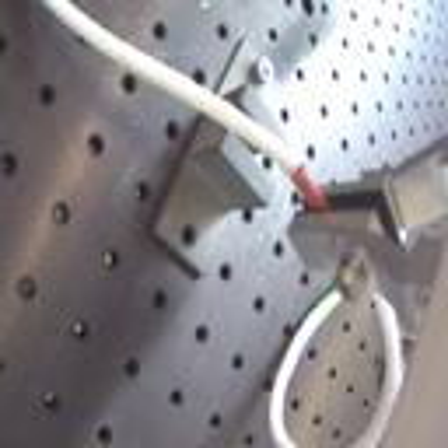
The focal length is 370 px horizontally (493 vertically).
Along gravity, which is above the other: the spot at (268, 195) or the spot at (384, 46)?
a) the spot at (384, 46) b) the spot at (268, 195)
b
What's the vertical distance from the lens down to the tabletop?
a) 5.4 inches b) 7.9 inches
a
